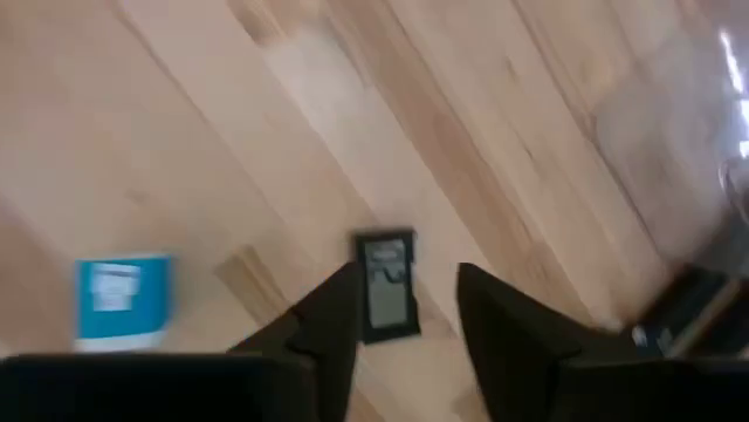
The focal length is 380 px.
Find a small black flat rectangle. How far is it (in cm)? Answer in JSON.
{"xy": [386, 285], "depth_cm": 21.2}
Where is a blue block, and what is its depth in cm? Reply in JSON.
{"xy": [121, 298], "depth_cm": 15.0}
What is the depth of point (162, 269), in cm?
16.7
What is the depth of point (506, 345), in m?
0.074
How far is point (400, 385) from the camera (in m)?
0.226
